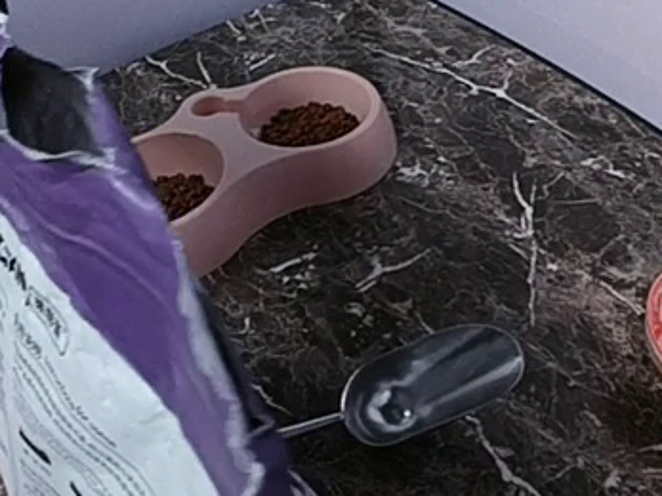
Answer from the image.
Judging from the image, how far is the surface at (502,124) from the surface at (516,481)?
36.7cm

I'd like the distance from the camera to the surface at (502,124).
62.7cm

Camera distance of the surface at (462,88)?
67.5cm

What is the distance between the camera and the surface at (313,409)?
43.6cm

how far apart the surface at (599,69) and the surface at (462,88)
16.3cm

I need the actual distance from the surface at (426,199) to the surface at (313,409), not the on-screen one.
22.0cm

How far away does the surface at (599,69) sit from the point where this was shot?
67.3cm

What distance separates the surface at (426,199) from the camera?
56.4cm

